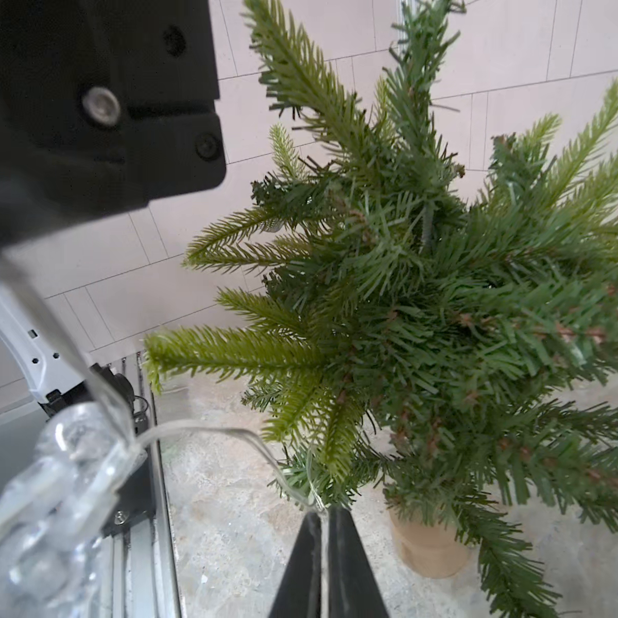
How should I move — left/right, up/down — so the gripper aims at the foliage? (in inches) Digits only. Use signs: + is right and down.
+2, -1
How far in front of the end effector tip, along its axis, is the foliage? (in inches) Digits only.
3
